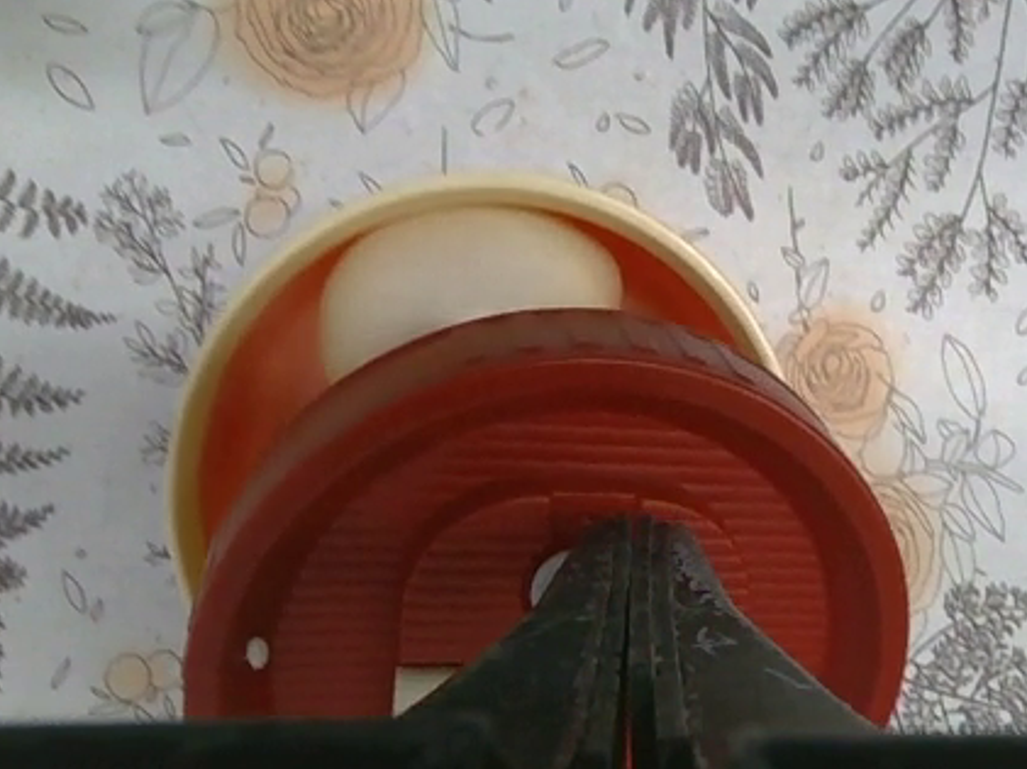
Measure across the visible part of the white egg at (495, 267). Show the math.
Actual size ~ 5.1 cm
Edges: (320, 312), (597, 242)
Size in pixels = sqrt((597 - 320)**2 + (312 - 242)**2) = 286 px
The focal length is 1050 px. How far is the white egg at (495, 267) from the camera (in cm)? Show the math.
Distance = focal length * actual size / size in pixels = 1050 * 5.1 / 286 = 18.7 cm
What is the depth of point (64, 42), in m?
0.23
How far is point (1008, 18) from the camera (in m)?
0.25
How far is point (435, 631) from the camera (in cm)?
14.2
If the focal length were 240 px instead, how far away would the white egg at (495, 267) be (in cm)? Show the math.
Distance = focal length * actual size / size in pixels = 240 * 5.1 / 286 = 4.3 cm
